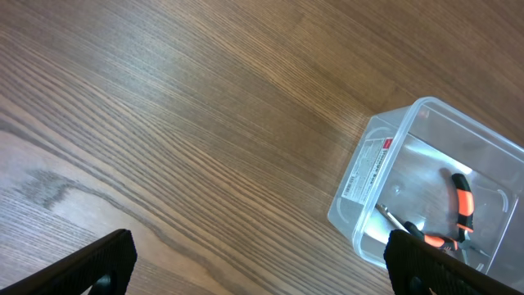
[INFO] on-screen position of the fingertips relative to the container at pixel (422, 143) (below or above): Below
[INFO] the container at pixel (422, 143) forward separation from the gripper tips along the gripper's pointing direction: 0.28 meters
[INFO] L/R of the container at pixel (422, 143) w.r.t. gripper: Right
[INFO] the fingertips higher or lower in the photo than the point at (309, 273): Higher
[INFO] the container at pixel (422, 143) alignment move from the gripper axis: 0.23 meters to the right; 0.09 meters down
